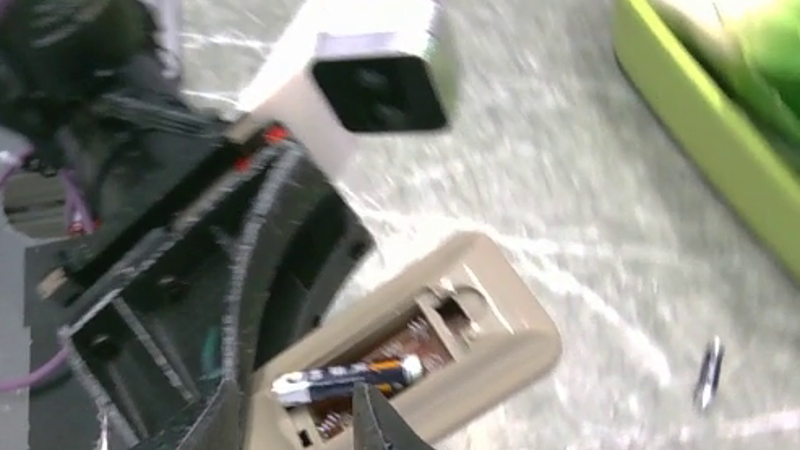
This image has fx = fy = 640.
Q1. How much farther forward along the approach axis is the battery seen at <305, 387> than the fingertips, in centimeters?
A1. 3 cm

